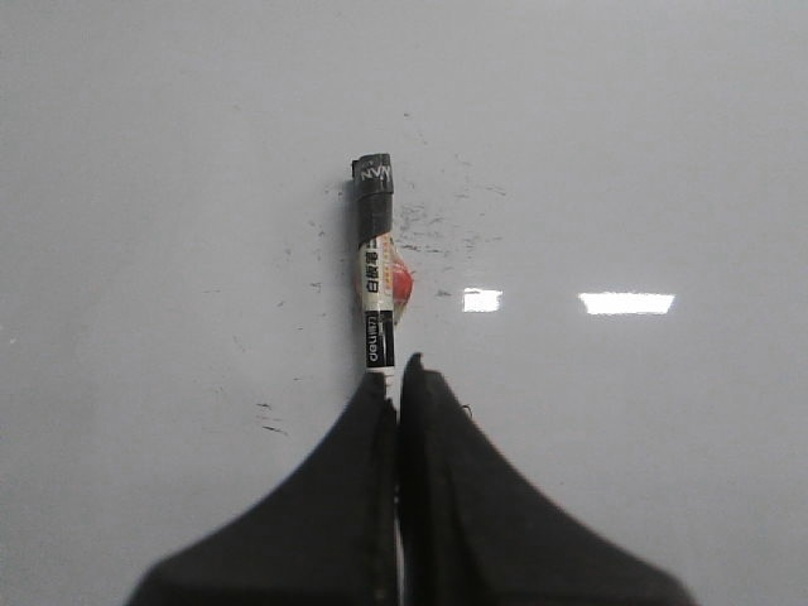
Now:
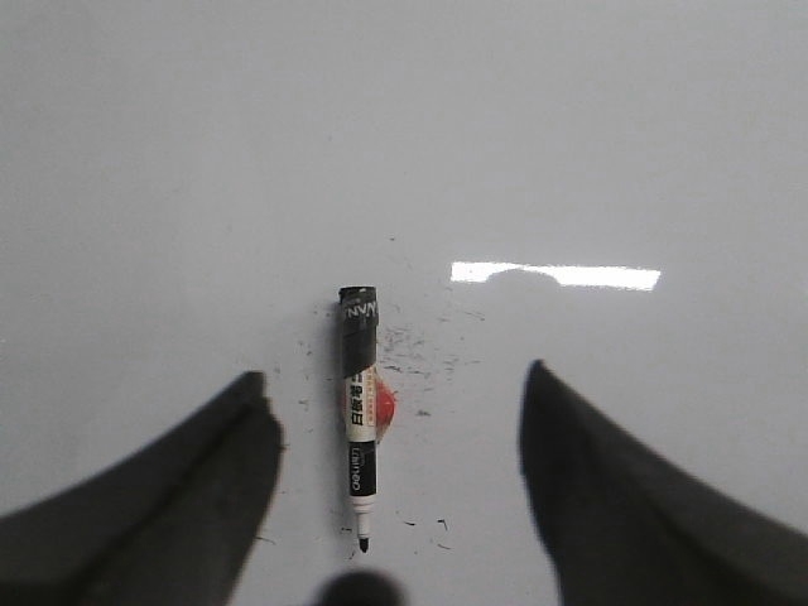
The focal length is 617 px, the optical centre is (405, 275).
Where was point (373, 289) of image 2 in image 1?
[386, 155]
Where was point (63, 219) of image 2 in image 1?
[69, 101]
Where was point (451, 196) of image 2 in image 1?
[466, 69]
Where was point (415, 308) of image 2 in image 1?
[432, 185]
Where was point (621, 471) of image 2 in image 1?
on the gripper
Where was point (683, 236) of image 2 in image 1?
[712, 103]
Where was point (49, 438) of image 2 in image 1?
[50, 325]
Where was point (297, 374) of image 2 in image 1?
[309, 254]
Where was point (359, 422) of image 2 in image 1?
[375, 290]
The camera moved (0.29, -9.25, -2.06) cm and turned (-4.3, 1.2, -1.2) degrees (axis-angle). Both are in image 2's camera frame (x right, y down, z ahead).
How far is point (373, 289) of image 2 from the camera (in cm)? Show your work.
In image 1: (386, 155)
Lens distortion: small
Corrected for the turn = (386, 155) rotated by (4.3, -1.2, 1.2) degrees = (376, 105)
Disparity in y = 105 − 289 = -184 px
Pixels from centre = 105 − 275 = -170 px
Depth = (focal length × move down − pixels from centre × move ahead) / disparity = (617 × (-9.25) − (-170) × (-2.06)) / (-184) = (-5707.25 − 350.2) / (-184) = -6057.45 / (-184) = 32.9 cm
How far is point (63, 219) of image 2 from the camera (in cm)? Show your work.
In image 1: (69, 101)
Lens distortion: small
Corrected for the turn = (69, 101) rotated by (4.3, -1.2, 1.2) degrees = (48, 40)
Disparity in y = 40 − 219 = -179 px
Pixels from centre = 40 − 275 = -235 px
Depth = (focal length × move down − pixels from centre × move ahead) / disparity = (617 × (-9.25) − (-235) × (-2.06)) / (-179) = (-5707.25 − 484.1) / (-179) = -6191.35 / (-179) = 34.6 cm
